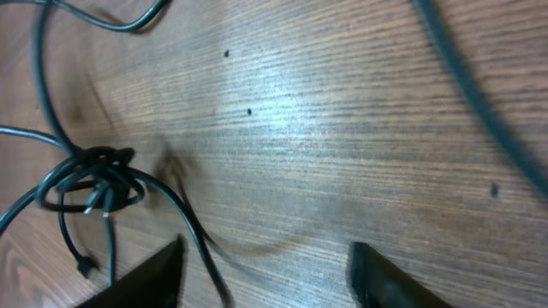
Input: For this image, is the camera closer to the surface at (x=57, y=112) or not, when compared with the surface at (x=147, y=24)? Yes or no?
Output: no
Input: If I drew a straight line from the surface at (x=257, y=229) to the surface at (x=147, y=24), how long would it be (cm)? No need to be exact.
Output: The actual distance between the surface at (x=257, y=229) and the surface at (x=147, y=24) is close to 17 cm.
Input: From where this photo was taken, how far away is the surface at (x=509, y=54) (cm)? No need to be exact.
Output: In this image, the depth of the surface at (x=509, y=54) is roughly 9 cm.
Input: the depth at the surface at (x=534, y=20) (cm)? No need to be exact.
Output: Looking through the camera, the surface at (x=534, y=20) is about 9 cm away.
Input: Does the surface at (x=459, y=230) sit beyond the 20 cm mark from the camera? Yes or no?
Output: no
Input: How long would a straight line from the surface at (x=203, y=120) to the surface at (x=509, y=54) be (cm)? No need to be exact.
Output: The real-world distance between the surface at (x=203, y=120) and the surface at (x=509, y=54) is approximately 15 cm.
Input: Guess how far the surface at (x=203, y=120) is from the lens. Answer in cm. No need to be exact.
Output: The camera is separated from the surface at (x=203, y=120) by 17 cm.
